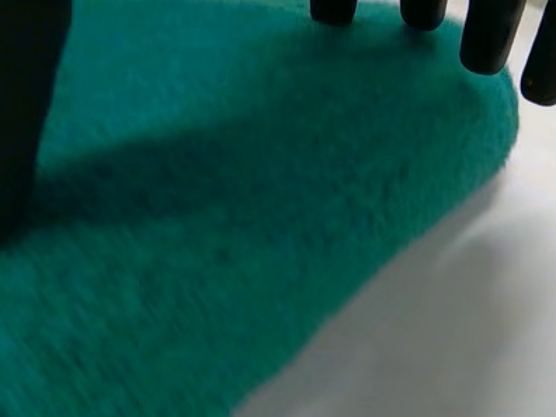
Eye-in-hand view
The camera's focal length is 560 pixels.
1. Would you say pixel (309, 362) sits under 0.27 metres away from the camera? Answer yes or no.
yes
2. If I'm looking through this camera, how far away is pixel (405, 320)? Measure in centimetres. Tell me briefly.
The depth of pixel (405, 320) is 15.8 centimetres.
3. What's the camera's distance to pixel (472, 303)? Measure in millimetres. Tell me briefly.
Looking through the camera, pixel (472, 303) is about 168 millimetres away.
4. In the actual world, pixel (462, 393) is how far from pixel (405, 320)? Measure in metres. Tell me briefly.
The distance from pixel (462, 393) to pixel (405, 320) is 0.026 metres.
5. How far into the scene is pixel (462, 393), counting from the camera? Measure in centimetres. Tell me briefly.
Pixel (462, 393) is at a depth of 13.9 centimetres.
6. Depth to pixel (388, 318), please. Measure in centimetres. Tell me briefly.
The camera sees pixel (388, 318) at a depth of 15.7 centimetres.
